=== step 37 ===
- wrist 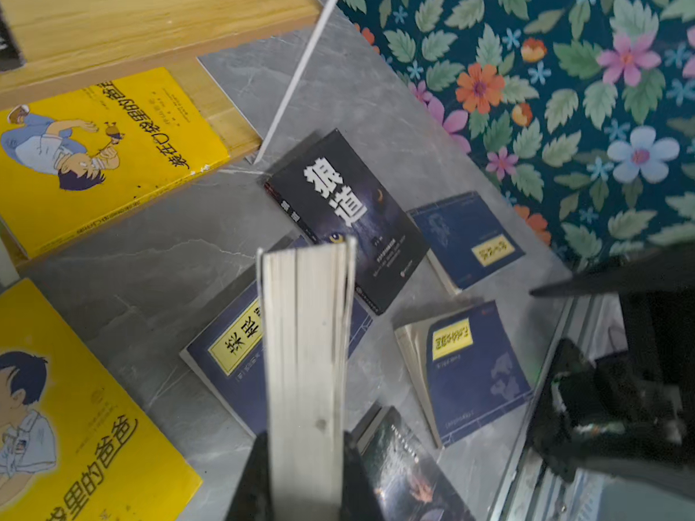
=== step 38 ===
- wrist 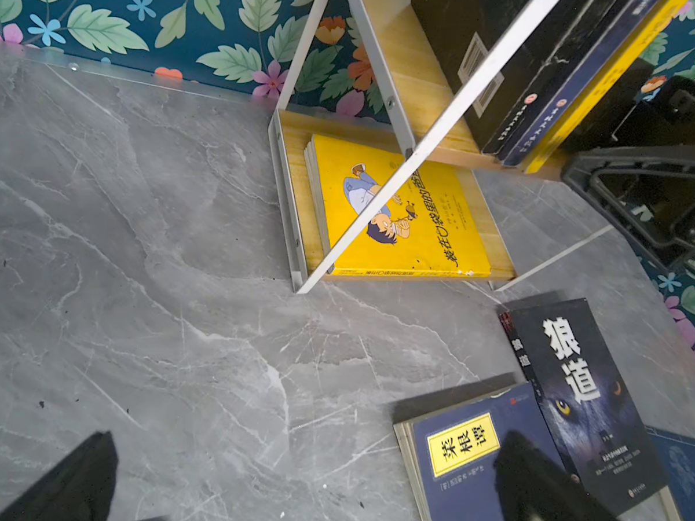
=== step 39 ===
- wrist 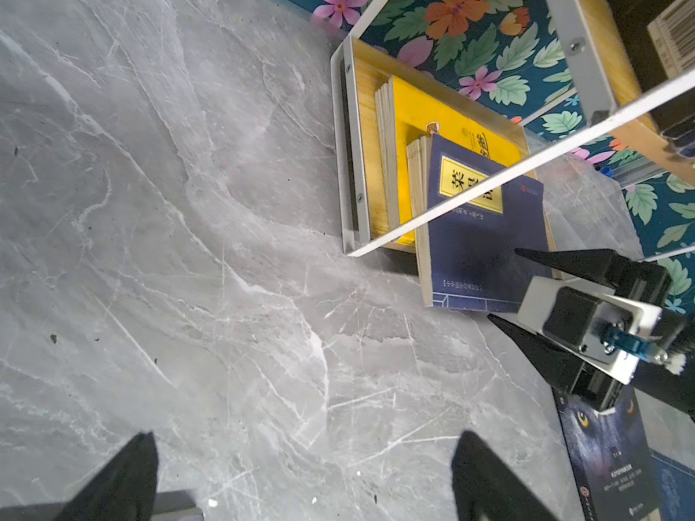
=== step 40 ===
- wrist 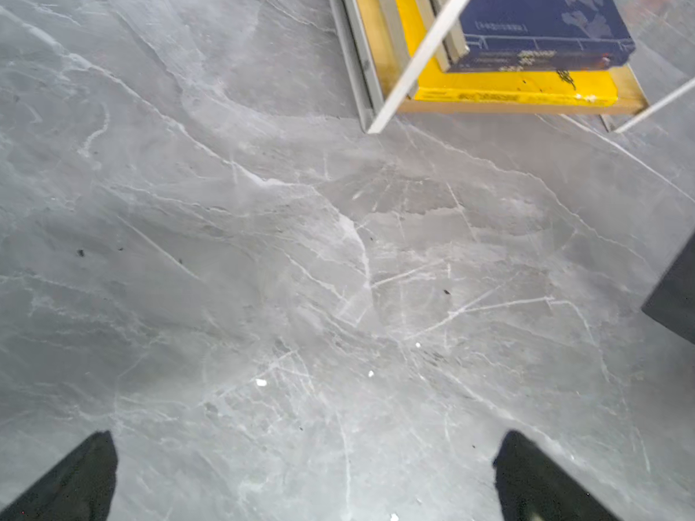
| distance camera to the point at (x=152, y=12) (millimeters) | 270 |
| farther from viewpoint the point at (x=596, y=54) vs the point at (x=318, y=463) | point at (x=596, y=54) |
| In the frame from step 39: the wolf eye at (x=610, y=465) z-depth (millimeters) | 469 |
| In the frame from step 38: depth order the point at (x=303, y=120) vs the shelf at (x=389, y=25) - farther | point at (x=303, y=120) |
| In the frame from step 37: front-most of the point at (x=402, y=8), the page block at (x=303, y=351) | page block at (x=303, y=351) |
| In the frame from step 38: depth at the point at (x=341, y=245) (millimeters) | 306 |
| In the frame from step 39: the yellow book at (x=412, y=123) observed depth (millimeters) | 351 |
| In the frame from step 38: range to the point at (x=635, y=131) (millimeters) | 262 |
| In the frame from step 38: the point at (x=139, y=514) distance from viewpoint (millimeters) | 254 |
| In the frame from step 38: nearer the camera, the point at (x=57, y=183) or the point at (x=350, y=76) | point at (x=57, y=183) |
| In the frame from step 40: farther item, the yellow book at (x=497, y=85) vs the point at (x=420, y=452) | yellow book at (x=497, y=85) |
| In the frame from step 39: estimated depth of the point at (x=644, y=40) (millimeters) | 213 |
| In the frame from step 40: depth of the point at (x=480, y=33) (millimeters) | 270 |
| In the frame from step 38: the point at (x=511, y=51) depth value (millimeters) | 176 |
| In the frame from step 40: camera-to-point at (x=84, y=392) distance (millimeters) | 193 |
